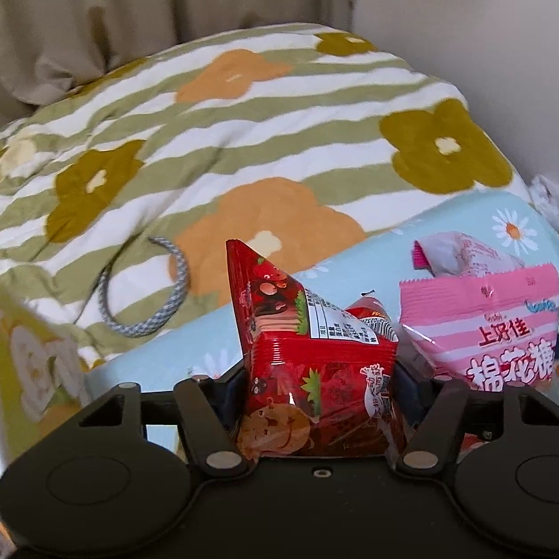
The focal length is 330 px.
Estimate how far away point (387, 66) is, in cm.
71.8
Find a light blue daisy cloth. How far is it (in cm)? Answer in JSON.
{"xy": [205, 346], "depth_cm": 21.0}
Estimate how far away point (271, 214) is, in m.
0.492
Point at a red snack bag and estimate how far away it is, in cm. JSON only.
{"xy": [319, 366], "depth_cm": 11.7}
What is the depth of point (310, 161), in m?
0.554
